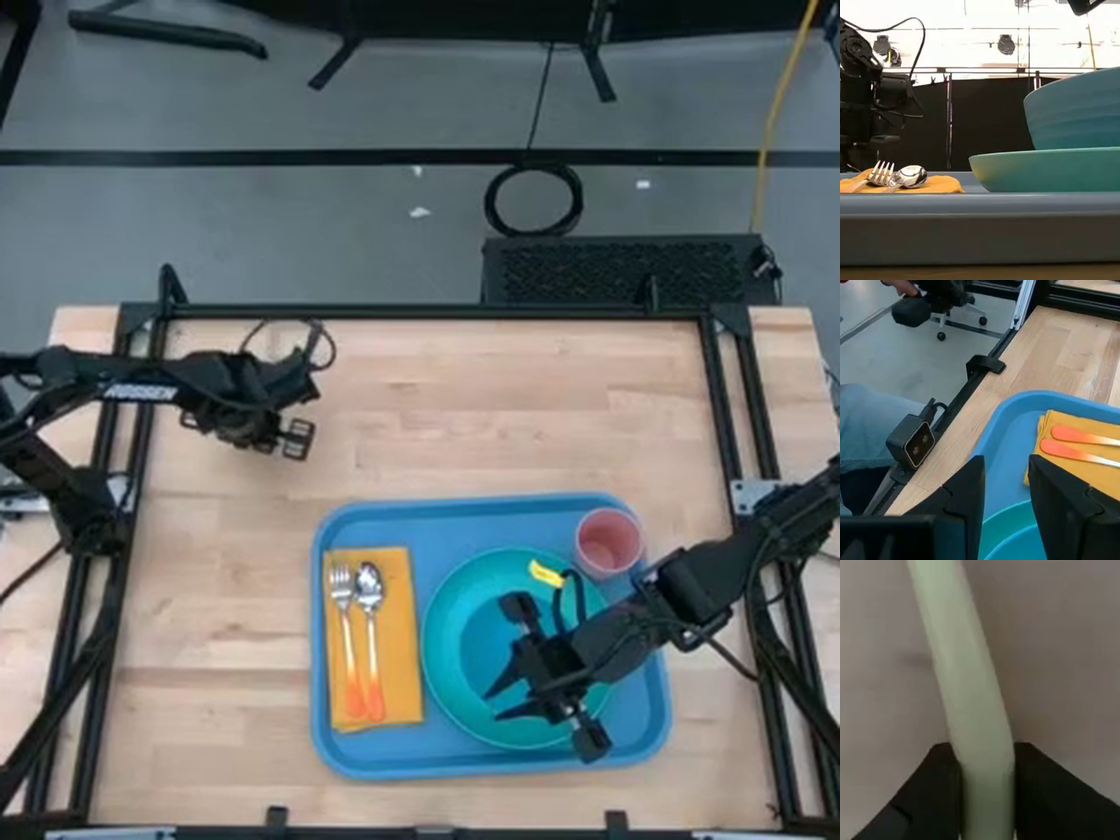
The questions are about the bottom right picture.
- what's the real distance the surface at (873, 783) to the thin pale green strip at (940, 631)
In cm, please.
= 4.7
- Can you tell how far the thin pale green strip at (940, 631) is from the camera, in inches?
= 3.5
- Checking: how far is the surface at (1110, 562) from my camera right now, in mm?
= 104
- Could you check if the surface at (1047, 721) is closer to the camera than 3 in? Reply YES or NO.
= NO.
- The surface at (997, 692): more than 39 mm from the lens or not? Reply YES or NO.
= YES.
